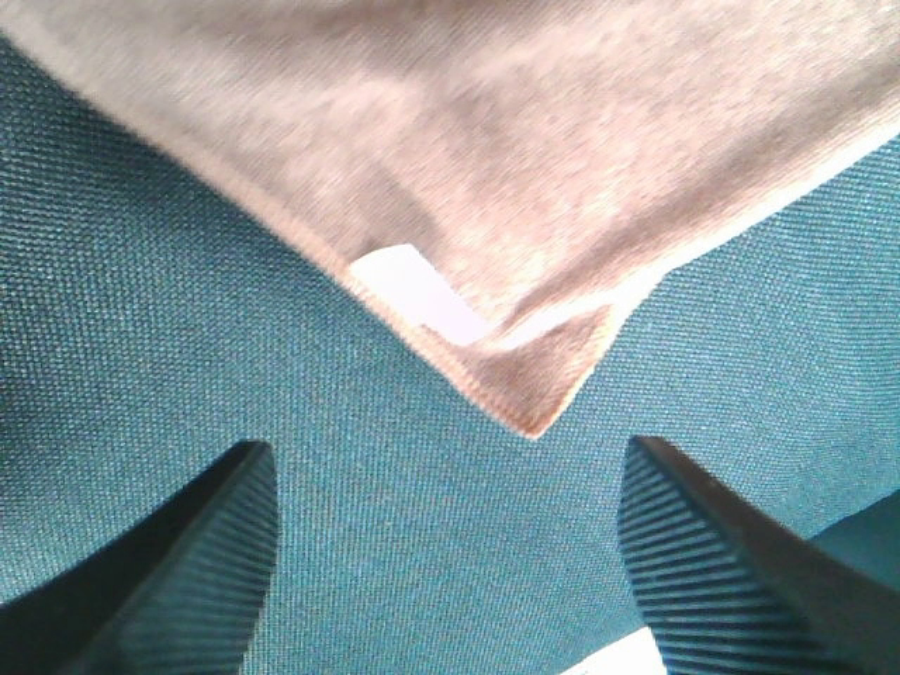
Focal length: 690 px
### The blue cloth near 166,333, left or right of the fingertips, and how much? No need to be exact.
7 cm left, roughly.

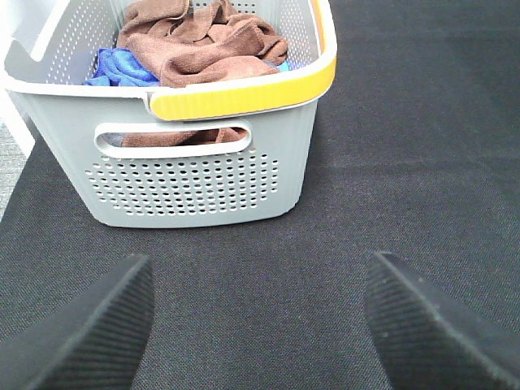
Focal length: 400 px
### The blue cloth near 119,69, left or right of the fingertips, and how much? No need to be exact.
16 cm left, roughly.

